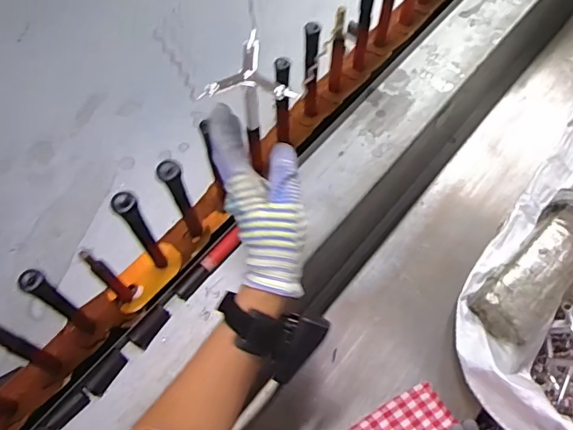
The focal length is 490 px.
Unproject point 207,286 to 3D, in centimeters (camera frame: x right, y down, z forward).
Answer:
(-9.1, 8.2, 56.4)

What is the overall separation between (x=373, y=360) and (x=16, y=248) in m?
0.49

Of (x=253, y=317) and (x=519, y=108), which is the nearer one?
(x=253, y=317)

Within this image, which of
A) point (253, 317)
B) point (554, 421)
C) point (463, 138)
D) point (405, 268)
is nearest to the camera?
point (253, 317)

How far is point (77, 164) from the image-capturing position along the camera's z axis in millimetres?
646

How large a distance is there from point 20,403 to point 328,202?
0.40 m

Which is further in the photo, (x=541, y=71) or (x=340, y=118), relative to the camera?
(x=541, y=71)

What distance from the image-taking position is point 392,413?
66.8cm

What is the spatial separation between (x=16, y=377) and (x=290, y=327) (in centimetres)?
29.0

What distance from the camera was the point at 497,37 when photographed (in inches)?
28.53

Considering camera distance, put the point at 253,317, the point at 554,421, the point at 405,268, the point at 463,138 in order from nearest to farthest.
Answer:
the point at 253,317
the point at 554,421
the point at 405,268
the point at 463,138

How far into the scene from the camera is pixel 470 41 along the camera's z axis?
0.72 m

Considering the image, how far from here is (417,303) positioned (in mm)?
735

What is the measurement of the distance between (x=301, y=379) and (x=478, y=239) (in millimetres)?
356

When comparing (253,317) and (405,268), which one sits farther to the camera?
(405,268)

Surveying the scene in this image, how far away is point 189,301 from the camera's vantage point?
556mm

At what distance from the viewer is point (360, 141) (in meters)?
0.65

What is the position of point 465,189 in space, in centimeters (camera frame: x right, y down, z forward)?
(30.0, -4.2, 81.9)

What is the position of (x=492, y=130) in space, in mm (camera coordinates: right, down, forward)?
(368, -151, 873)

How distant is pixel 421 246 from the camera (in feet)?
2.53

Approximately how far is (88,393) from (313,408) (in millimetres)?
304

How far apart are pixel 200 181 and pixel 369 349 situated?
0.34m

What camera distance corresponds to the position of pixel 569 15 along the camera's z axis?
0.98 metres
